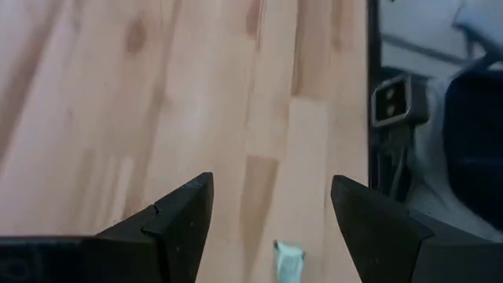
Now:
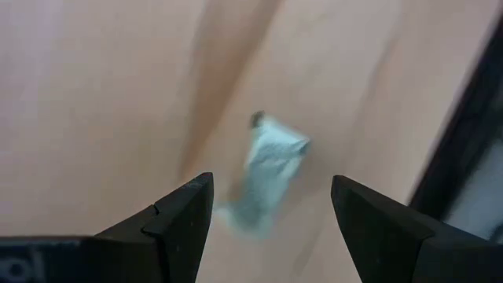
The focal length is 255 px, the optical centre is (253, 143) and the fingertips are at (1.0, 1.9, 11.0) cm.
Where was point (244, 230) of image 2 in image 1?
out of view
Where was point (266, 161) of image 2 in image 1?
[288, 266]
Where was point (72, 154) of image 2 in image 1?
out of view
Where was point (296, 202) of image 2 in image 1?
out of view
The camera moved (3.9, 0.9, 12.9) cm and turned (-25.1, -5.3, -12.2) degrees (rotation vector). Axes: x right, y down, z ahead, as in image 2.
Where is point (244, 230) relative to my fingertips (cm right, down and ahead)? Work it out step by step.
Same point in image 1: out of view, so can't triangulate
Estimated depth ≈ 13.4 cm
Right of the camera = (x - centre x) · depth / focal length = (244 - 253) · 13.4 / 255 = -0.5 cm
Down from the camera = (y - centre y) · depth / focal length = (230 - 143) · 13.4 / 255 = 4.6 cm
Offset = (right, down, depth) - fingertips = (-0.5, 4.6, 13.4) - (1.0, 1.9, 11.0) = (-1.5, 2.7, 2.4) cm
Between the fingers? no
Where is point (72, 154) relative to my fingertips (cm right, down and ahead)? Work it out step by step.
Same point in image 1: out of view, so can't triangulate
Estimated depth ≈ 10.8 cm
Right of the camera = (x - centre x) · depth / focal length = (72 - 253) · 10.8 / 255 = -7.7 cm
Down from the camera = (y - centre y) · depth / focal length = (154 - 143) · 10.8 / 255 = 0.5 cm
Offset = (right, down, depth) - fingertips = (-7.7, 0.5, 10.8) - (1.0, 1.9, 11.0) = (-8.7, -1.4, -0.2) cm
Between the fingers? no
